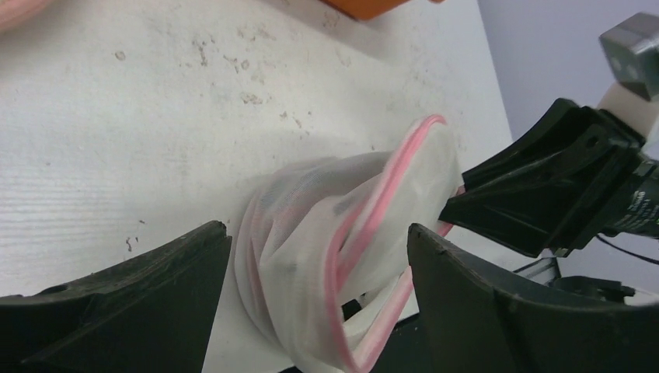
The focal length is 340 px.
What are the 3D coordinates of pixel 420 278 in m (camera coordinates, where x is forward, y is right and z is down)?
(0.121, 0.034, 0.032)

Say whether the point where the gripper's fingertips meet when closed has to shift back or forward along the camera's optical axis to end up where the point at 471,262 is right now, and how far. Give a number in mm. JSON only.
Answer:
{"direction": "back", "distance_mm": 55}

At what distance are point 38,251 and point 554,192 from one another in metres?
0.31

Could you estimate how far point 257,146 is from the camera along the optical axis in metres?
0.29

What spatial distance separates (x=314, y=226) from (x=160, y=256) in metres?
0.09

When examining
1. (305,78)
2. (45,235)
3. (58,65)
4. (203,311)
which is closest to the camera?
(203,311)

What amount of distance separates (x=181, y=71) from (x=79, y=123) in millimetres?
82

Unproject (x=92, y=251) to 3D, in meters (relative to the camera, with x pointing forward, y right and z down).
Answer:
(0.196, -0.139, 0.036)

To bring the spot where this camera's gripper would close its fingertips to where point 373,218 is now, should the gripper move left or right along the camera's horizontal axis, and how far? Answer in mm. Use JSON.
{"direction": "right", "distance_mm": 26}

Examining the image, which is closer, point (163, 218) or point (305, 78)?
point (163, 218)

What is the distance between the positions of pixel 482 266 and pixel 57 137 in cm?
23.5

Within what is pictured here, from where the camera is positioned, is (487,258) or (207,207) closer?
(207,207)

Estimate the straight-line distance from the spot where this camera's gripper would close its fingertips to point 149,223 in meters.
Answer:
0.13

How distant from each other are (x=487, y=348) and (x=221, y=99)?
262 millimetres

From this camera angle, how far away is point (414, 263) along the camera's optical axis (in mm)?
132

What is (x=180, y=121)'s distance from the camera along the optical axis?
0.817 feet

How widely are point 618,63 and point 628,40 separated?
0.062 feet

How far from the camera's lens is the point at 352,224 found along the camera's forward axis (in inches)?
6.23

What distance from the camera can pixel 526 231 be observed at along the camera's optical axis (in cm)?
24.4

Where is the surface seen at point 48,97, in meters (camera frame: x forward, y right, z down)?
(0.198, -0.167, -0.056)

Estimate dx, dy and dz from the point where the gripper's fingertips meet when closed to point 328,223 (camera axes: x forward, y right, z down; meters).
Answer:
(0.017, 0.005, -0.001)

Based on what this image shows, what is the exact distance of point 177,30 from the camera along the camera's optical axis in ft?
0.86

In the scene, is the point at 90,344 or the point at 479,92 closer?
the point at 90,344

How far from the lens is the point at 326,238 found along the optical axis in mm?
159

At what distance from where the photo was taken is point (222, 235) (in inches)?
5.37

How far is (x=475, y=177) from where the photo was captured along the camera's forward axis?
266mm

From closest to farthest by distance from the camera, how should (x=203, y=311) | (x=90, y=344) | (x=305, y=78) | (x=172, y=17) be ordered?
(x=90, y=344) → (x=203, y=311) → (x=172, y=17) → (x=305, y=78)
